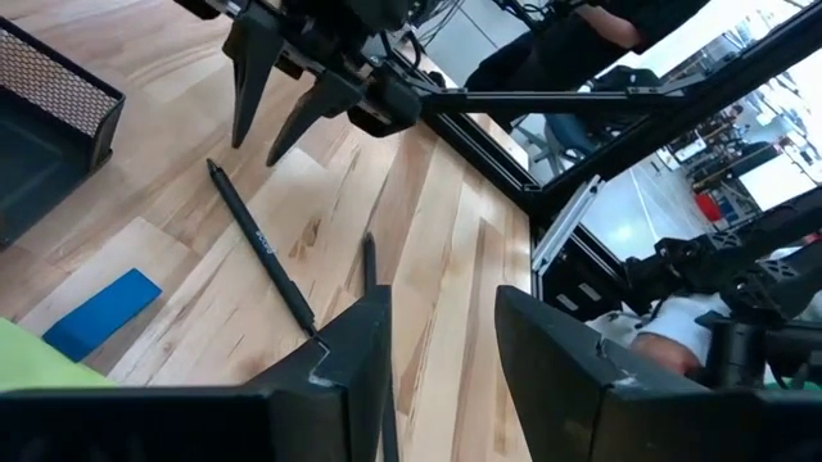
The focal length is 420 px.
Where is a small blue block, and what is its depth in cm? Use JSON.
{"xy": [81, 331], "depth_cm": 19.6}
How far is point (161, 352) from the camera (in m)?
0.22
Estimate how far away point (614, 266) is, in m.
0.69
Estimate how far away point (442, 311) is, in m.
0.38
